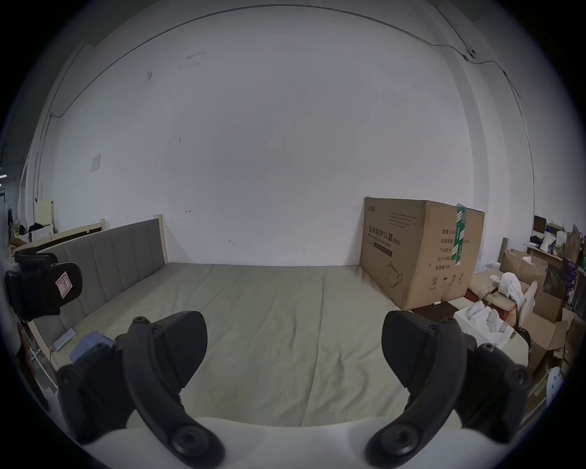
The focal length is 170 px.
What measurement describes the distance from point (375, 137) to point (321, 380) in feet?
4.48

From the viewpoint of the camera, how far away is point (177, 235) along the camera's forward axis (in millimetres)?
1133

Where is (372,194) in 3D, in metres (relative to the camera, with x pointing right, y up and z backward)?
(0.555, 0.278, -1.113)

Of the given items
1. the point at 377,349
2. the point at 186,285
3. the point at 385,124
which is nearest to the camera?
the point at 377,349

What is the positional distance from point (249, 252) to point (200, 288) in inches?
17.41

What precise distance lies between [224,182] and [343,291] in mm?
995

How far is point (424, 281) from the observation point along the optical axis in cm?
60.4

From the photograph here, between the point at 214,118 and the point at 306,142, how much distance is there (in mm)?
680

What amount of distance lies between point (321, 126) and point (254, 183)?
0.60 meters

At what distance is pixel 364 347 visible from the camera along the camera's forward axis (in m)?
0.46

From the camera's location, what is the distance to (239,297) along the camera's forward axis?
0.76 m

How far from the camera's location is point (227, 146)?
1022mm

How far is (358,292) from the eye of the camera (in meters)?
0.82

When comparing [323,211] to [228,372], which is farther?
[323,211]

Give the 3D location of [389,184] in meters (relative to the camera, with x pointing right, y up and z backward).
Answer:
(0.692, 0.358, -1.090)

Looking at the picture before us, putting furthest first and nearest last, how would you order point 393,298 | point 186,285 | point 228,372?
point 186,285 → point 393,298 → point 228,372

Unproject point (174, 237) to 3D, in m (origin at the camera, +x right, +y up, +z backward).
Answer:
(-0.907, -0.017, -1.133)

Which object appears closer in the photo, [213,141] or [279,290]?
[279,290]

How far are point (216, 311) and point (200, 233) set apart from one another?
689 mm

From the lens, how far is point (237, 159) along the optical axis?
104.5 centimetres

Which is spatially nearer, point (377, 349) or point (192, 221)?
point (377, 349)

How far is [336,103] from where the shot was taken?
963mm

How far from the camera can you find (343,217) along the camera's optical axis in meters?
1.15
